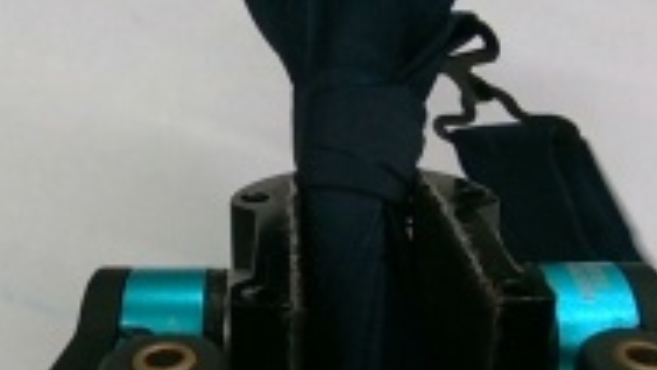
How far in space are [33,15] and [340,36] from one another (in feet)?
0.482

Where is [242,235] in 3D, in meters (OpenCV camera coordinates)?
(-0.011, 0.006, 0.095)

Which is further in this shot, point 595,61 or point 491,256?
point 595,61

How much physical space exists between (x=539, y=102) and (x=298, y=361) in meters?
0.136

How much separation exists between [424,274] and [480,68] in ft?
0.381

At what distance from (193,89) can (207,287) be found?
5.02 inches

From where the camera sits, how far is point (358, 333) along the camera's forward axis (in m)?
0.090

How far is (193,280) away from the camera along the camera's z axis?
0.083 meters

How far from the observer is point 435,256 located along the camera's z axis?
0.093 m

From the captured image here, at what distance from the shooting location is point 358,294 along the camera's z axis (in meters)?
0.091

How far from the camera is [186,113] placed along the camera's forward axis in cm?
19.8

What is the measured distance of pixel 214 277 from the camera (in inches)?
3.32

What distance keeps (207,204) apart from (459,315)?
10.7 centimetres

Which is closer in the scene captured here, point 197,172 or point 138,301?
point 138,301

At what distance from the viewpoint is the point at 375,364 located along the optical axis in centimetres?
8.9

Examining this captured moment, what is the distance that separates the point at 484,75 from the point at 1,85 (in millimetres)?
131

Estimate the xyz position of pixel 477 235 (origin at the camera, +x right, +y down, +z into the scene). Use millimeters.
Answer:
(17, 6, 88)

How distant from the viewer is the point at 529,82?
19.9cm

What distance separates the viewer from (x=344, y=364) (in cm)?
8.8

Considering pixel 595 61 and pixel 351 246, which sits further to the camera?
pixel 595 61

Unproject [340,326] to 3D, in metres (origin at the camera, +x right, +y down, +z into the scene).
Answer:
(0.001, 0.017, 0.090)
